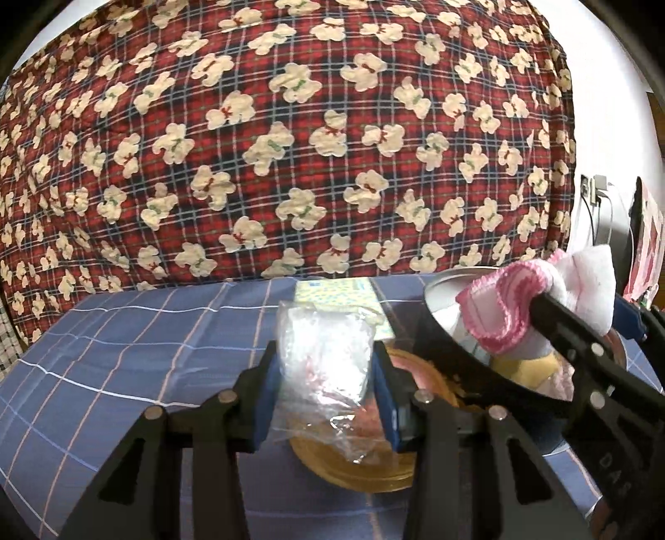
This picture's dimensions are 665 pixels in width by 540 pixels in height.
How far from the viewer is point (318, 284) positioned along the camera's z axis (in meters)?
0.299

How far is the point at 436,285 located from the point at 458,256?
25.1 cm

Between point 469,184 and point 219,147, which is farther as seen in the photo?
point 469,184

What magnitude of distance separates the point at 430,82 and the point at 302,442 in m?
0.527

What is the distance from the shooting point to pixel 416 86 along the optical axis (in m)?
0.316

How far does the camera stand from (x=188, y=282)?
423mm

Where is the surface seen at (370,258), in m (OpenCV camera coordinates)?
(0.083, -0.048, 0.457)

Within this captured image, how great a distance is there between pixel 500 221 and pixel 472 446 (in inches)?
21.37

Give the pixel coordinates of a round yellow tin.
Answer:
(365, 461)

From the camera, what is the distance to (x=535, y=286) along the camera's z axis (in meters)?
0.087

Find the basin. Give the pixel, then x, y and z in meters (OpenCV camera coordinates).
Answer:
(439, 298), at (0.149, 0.019, 0.306)

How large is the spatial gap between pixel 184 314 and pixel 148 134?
30.3 centimetres

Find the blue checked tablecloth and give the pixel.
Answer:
(124, 352)

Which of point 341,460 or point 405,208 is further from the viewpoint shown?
point 405,208

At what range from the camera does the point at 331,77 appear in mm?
292

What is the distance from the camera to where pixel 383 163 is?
37.4 centimetres

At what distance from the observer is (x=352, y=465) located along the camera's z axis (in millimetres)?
110

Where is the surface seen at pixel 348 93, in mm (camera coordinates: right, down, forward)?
(35, -294, 309)

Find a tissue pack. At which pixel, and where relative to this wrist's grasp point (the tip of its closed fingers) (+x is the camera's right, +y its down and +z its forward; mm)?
[336, 294], offset (13, -24, 143)

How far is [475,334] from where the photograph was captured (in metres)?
0.116

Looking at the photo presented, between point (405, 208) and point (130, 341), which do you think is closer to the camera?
point (130, 341)

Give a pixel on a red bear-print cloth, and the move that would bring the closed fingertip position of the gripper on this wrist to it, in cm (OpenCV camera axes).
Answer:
(290, 145), offset (-5.1, -24.3, 20.7)
